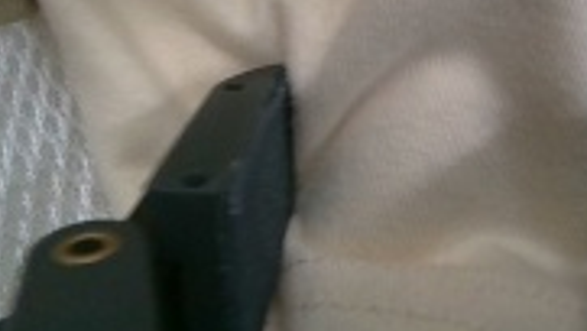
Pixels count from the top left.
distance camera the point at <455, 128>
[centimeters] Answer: Roughly 9.1 cm.
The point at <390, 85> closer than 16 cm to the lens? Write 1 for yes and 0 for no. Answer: 1
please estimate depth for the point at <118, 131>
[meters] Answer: Roughly 0.098 m from the viewpoint.
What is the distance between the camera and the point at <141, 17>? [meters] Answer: Close to 0.100 m.
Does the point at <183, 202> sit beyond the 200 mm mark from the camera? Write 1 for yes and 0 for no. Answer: 0
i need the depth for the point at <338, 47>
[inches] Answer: 3.7 in, roughly.
